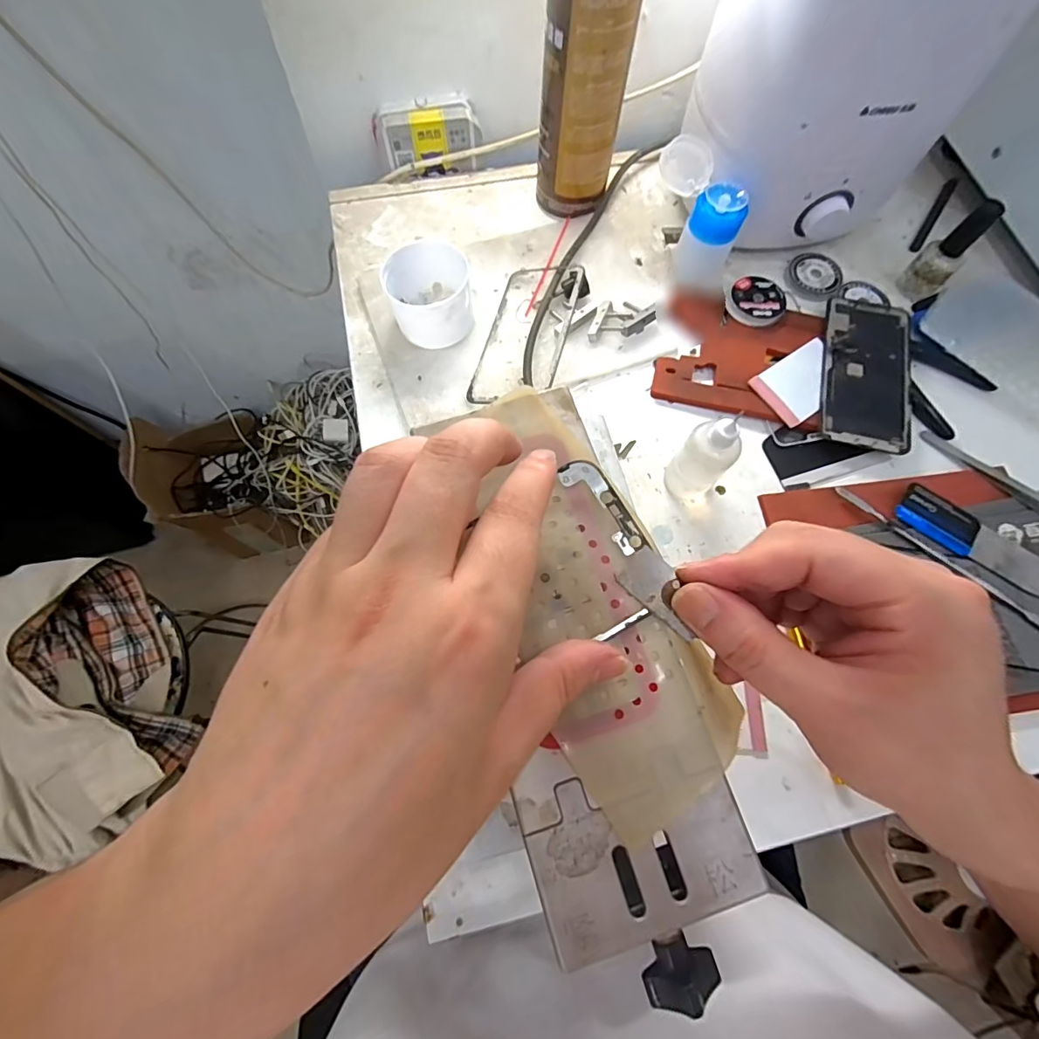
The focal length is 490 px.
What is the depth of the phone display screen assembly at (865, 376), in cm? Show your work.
Opposite edges: (871, 303), (864, 447)
Physical size ≈ 11.7 cm
Size in pixels = sqrt((871 - 864)^2 + (447 - 303)^2) = 144 px
Distance = focal length * physical size / size in pixels = 490 * 11.7 / 144 = 39.8 cm
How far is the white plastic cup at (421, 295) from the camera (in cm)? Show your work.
Opposite edges: (426, 239), (427, 350)
Physical size ≈ 8.9 cm
Size in pixels = sqrt((427 - 426)^2 + (350 - 239)^2) = 111 px
Distance = focal length * physical size / size in pixels = 490 * 8.9 / 111 = 39.3 cm
